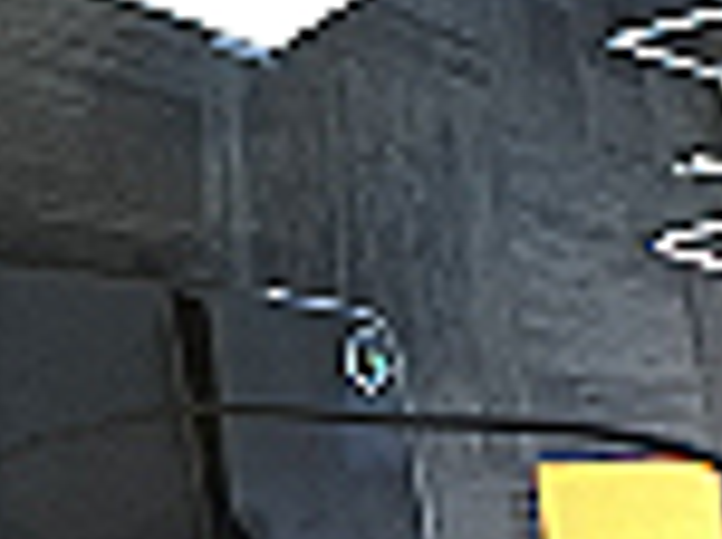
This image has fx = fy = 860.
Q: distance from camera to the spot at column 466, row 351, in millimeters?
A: The camera is 1405 mm from the spot at column 466, row 351.
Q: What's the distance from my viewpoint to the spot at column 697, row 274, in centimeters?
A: That's 206.7 cm.
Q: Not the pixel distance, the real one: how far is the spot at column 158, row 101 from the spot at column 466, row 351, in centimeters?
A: 63.8 cm
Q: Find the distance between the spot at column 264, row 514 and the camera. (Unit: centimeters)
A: Around 70.0 cm.
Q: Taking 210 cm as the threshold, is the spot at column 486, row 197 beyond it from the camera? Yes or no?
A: no
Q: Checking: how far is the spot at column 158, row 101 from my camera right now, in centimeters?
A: Its depth is about 107.0 cm.
